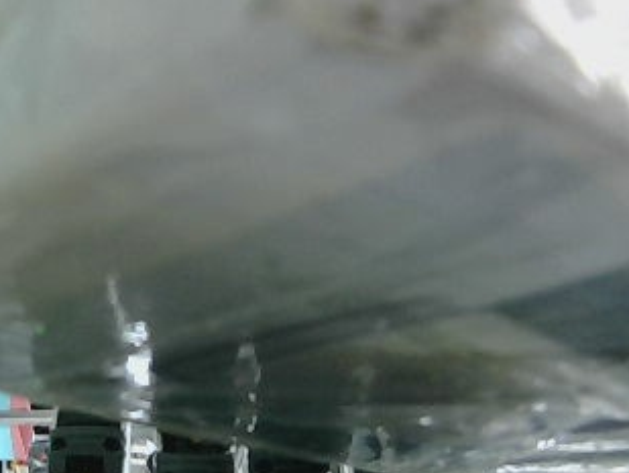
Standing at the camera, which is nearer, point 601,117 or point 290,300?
point 601,117

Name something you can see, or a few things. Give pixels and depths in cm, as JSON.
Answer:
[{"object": "box", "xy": [210, 139], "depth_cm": 7.9}]

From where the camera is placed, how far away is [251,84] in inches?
3.00

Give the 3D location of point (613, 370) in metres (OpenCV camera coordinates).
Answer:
(0.034, 0.015, 0.112)

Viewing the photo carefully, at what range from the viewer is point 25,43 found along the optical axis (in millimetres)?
88

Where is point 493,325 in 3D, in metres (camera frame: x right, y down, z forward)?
(0.019, 0.009, 0.103)

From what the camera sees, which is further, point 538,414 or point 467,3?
point 538,414

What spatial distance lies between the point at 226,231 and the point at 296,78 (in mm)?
18

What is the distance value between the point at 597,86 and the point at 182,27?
0.108ft

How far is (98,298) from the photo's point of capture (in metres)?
0.099

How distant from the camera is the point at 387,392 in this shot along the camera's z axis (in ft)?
0.399

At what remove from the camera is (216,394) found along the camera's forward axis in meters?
0.124

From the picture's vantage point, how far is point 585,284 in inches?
3.68

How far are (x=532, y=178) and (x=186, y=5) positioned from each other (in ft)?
0.104

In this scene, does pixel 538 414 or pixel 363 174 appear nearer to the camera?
pixel 363 174

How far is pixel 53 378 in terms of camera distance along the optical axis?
0.118 m

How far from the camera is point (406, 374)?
0.382 ft

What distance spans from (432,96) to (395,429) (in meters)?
0.070
